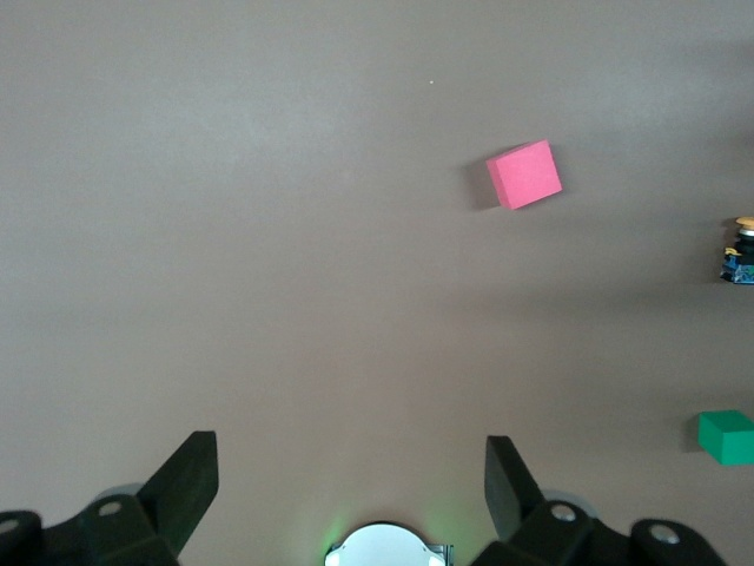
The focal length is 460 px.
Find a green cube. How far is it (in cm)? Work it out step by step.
Location: (726, 430)
Edges: (726, 410), (726, 465)
Size in pixels = 465 − 410 = 55 px
Actual size ≈ 7.3 cm
Depth = focal length × actual size ÷ size in pixels = 460 × 7.3 ÷ 55 = 61.1 cm
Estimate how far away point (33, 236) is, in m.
0.621
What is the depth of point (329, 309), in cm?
62.3
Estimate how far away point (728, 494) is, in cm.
66.1
